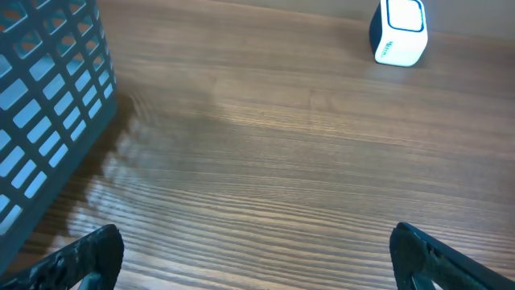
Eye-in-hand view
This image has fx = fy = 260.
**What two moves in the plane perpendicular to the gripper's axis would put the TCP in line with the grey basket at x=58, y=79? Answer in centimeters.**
19.1 cm to the left / 2.0 cm up

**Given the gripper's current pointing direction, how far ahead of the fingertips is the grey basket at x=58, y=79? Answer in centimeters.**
approximately 17.9 cm

